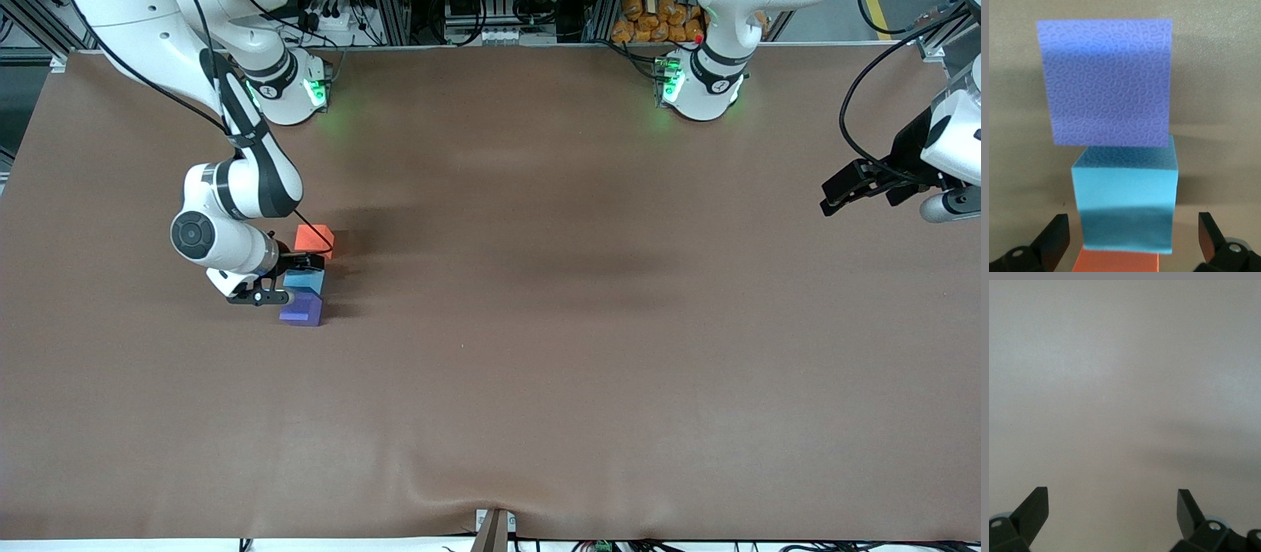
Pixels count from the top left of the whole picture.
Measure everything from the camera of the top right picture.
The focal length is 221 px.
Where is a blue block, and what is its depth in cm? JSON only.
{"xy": [1125, 199], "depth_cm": 12.7}
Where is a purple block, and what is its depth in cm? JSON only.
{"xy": [1108, 79], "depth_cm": 9.7}
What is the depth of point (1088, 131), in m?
0.11
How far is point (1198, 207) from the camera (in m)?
0.20
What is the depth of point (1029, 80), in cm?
16.3
